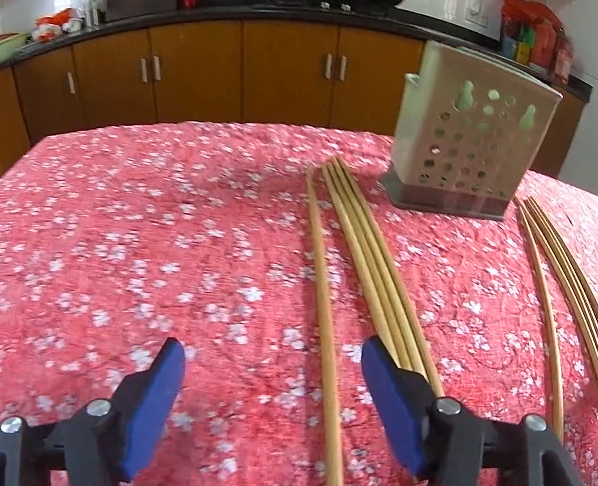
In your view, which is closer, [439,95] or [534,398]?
[534,398]

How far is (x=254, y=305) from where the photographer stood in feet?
0.584

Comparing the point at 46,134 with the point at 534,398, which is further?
the point at 46,134

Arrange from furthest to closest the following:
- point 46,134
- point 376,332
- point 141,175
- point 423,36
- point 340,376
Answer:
point 46,134
point 423,36
point 141,175
point 376,332
point 340,376

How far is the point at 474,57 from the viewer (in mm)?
174

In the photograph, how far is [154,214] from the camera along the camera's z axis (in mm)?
232

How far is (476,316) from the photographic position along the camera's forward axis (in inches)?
7.33

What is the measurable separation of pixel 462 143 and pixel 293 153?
0.543 feet

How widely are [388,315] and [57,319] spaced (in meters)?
0.197

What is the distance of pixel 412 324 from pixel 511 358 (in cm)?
7.5

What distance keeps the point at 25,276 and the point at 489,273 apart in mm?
345

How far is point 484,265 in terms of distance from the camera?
225 millimetres

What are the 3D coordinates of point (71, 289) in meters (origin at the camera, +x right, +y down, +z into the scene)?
(-0.144, 0.028, 0.168)

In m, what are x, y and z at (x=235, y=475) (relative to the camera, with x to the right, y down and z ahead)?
(-0.025, 0.097, 0.109)

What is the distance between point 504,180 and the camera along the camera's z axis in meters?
0.249

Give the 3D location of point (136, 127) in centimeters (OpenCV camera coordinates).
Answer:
(-20.2, -15.0, 35.6)

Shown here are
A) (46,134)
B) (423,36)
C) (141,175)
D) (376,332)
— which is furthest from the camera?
(46,134)

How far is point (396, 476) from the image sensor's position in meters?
0.113

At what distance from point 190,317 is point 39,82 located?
1618mm

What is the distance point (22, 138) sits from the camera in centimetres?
112.1

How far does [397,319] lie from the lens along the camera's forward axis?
0.175 metres

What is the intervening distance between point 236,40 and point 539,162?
172.8 cm

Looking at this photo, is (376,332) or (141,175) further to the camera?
(141,175)
